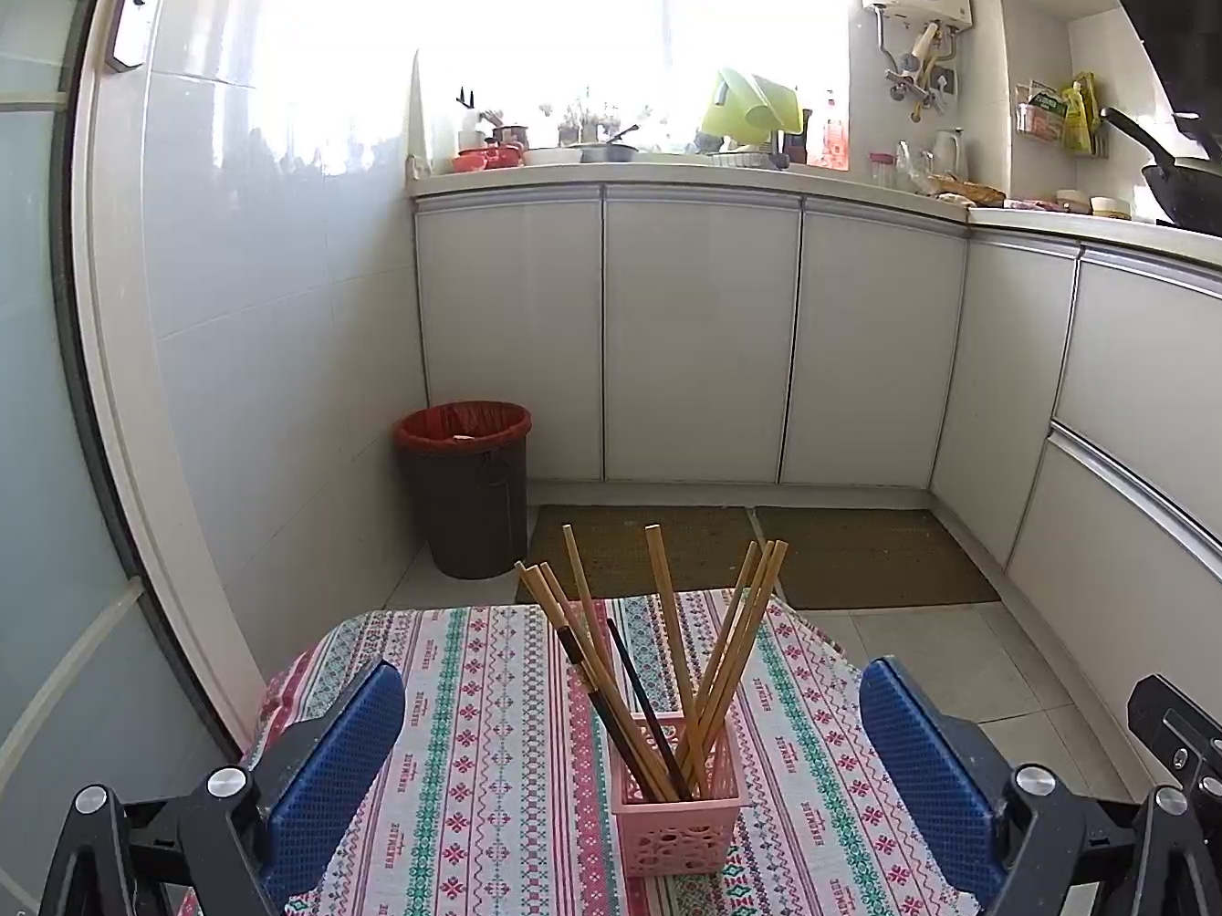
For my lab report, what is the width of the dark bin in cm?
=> roughly 23 cm
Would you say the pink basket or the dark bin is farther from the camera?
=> the dark bin
